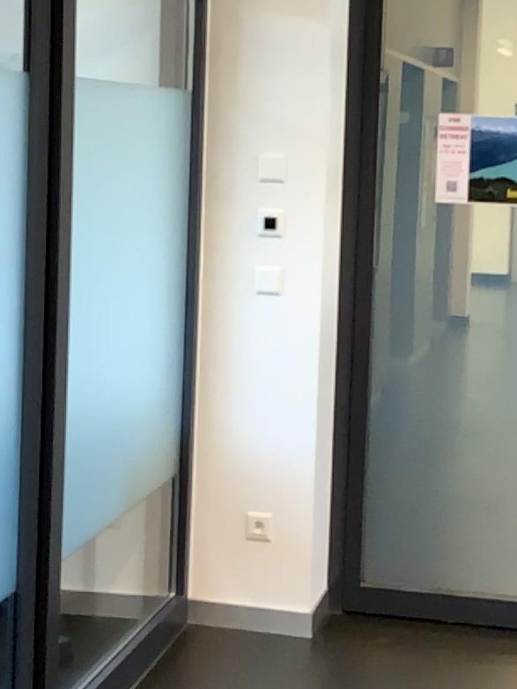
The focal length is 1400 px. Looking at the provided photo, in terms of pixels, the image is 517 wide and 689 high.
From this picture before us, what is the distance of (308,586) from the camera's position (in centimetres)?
460

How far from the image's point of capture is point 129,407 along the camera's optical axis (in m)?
4.44

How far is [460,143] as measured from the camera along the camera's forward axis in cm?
458

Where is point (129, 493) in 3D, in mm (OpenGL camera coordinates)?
(-403, -468, -4550)

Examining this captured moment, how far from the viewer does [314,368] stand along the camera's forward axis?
4.44 meters

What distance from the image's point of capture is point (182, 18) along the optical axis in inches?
176

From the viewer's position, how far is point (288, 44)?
434cm

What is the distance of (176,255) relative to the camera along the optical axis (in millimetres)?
4602

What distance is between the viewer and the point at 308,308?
4417mm

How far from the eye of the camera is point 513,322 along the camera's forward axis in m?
4.71
